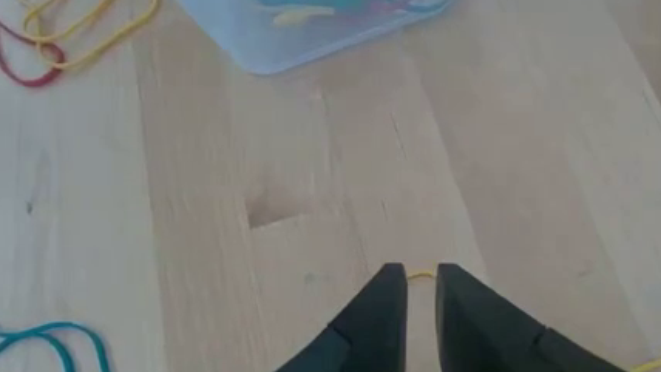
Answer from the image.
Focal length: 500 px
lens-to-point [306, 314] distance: 0.21 meters
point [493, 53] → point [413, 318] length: 0.13 meters
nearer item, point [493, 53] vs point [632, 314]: point [632, 314]
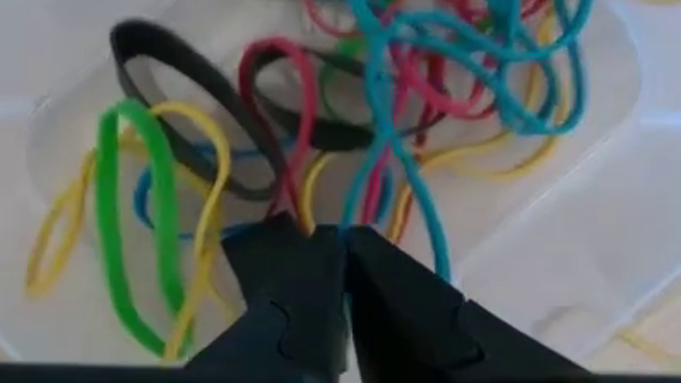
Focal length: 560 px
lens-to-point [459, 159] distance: 0.18 meters
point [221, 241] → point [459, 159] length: 0.08 meters
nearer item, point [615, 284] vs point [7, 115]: point [7, 115]
